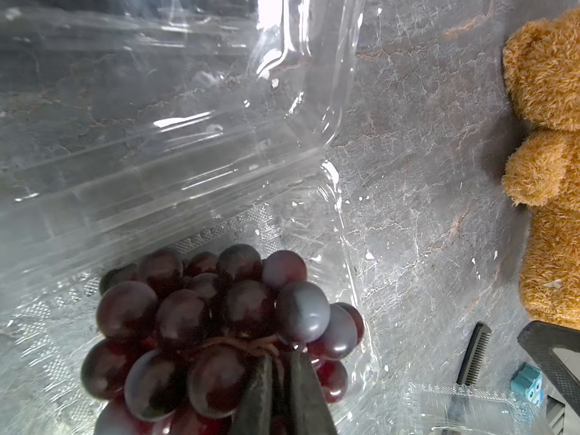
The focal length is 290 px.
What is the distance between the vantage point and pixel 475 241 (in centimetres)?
31.6

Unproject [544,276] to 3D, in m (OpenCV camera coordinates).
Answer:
(0.264, 0.057, 0.305)

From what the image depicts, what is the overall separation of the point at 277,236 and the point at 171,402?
112 millimetres

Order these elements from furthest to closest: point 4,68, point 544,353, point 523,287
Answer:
point 523,287
point 544,353
point 4,68

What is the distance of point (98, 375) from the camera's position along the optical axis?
0.331ft

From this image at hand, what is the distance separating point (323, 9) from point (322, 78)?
40 mm

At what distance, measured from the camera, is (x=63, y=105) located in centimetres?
12.6

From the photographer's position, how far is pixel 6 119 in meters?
0.12

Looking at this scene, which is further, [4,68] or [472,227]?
[472,227]

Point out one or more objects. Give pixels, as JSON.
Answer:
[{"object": "open clear container", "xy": [358, 277]}]

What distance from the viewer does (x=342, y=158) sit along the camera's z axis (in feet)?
0.69

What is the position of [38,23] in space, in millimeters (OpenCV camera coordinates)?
(-108, -78, 118)

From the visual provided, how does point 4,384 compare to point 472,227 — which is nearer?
point 4,384

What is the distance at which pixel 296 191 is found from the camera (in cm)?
19.4

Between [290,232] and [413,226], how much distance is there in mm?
129

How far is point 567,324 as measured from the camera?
290 mm

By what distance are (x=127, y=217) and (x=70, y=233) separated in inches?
0.98

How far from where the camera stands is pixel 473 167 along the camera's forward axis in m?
0.30
